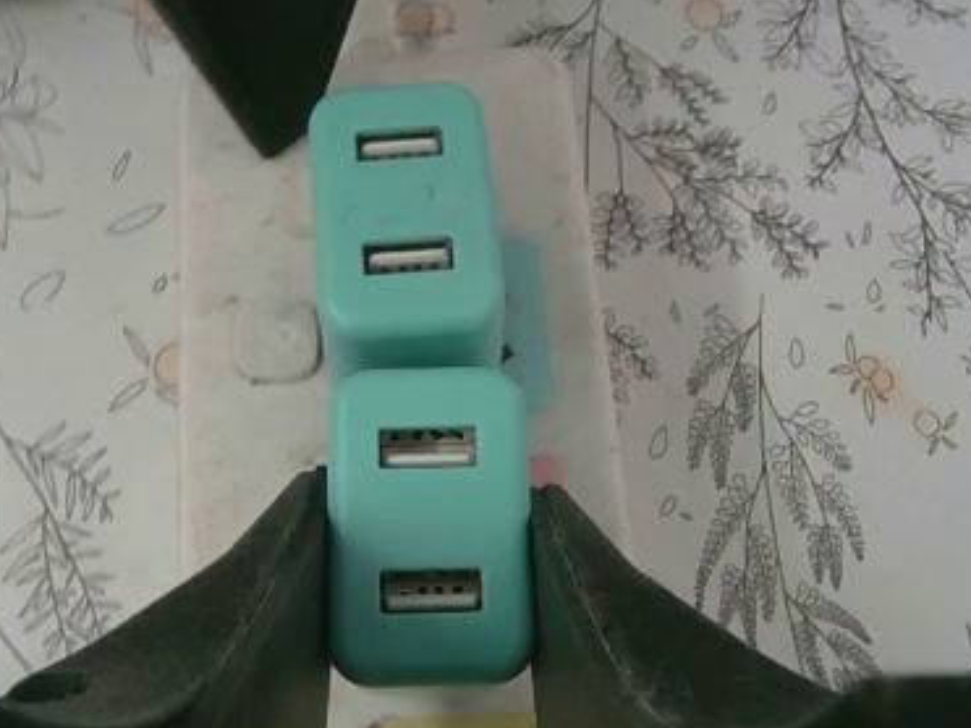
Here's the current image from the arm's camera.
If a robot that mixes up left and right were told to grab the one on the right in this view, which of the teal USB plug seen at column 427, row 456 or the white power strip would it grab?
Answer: the white power strip
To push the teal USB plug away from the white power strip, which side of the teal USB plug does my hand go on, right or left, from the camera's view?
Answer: left
